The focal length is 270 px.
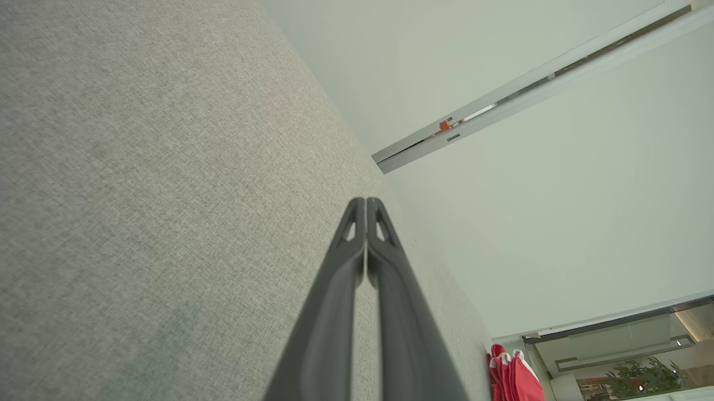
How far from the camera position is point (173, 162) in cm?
16.6

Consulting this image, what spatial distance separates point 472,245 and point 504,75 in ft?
1.832

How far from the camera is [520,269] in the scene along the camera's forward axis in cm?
97.2

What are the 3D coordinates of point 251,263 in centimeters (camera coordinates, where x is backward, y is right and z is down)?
(-18.4, -7.2, 4.9)

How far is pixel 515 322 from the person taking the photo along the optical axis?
1138 millimetres

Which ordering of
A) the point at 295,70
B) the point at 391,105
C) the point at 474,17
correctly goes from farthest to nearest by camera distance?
the point at 391,105
the point at 474,17
the point at 295,70

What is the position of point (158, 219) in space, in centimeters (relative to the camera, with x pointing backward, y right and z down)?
(-14.8, -11.1, 1.5)

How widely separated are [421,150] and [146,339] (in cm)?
73.9

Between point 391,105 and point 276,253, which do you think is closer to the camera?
point 276,253

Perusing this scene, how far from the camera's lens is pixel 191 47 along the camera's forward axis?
216 millimetres

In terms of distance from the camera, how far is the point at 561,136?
69.5cm

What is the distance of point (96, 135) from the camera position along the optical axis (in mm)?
138

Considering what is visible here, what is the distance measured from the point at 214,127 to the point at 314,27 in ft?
1.858

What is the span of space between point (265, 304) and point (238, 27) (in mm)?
279

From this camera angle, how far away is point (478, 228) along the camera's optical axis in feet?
2.951

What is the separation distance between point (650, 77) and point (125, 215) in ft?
3.134

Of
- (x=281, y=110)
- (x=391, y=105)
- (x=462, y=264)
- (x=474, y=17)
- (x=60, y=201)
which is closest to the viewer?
(x=60, y=201)

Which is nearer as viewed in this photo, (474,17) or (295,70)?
(295,70)

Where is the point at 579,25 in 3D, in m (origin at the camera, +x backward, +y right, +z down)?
(-0.561, 0.478, -0.360)

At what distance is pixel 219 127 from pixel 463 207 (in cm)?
79.9

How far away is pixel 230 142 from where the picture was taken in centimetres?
20.9

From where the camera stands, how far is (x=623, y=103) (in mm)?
627

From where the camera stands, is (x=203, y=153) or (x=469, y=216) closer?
(x=203, y=153)
